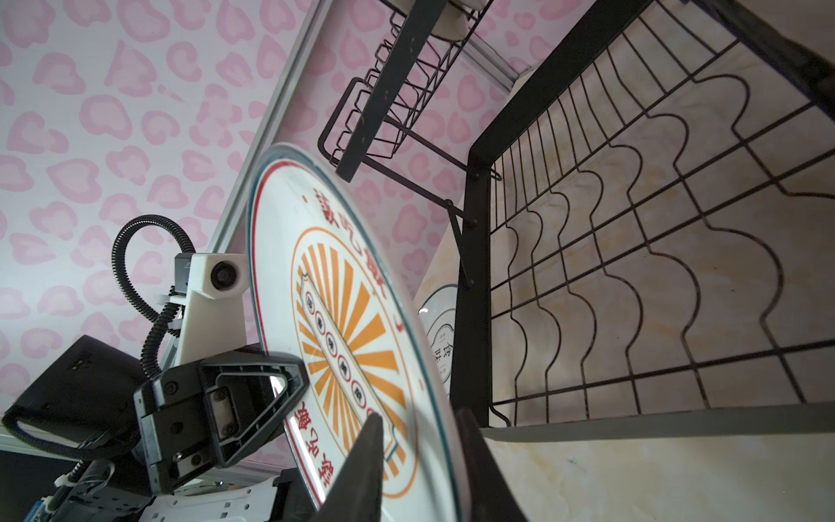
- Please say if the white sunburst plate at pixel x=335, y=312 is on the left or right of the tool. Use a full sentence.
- Measured against the claw, the white sunburst plate at pixel x=335, y=312 lies left.
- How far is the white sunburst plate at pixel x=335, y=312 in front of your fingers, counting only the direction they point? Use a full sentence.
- Measured along the approach axis, the fingertips are short of the white sunburst plate at pixel x=335, y=312 by 4.6cm.
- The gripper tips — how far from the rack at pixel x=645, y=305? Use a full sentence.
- Measured from the fingertips, the rack at pixel x=645, y=305 is 20.8cm away.
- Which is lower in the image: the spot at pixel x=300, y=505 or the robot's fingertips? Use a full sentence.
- In the image, the spot at pixel x=300, y=505 appears lower than the robot's fingertips.
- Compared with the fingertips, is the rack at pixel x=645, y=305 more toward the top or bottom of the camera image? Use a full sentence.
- The rack at pixel x=645, y=305 is nearer the top of the camera image than the fingertips.
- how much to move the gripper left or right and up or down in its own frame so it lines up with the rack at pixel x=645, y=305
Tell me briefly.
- The gripper should go 17.1cm to the right and 3.4cm down.
